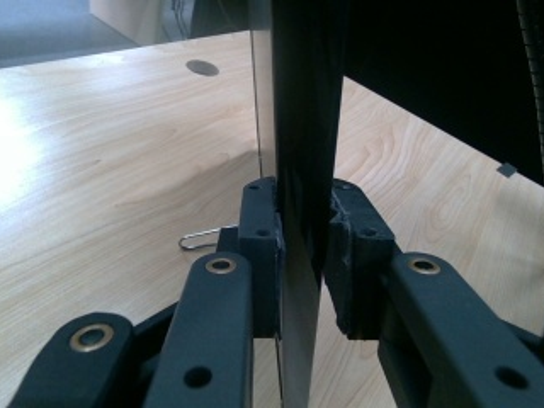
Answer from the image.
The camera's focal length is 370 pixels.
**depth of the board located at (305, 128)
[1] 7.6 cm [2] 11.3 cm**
[1]

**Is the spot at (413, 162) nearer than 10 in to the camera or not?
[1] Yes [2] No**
[2]

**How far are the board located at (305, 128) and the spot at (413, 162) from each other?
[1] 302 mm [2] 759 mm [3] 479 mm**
[3]

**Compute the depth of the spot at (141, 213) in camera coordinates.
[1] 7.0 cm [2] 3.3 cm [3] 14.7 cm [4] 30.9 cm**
[4]

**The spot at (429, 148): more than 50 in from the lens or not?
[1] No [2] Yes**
[1]

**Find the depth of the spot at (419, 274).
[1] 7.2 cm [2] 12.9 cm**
[1]

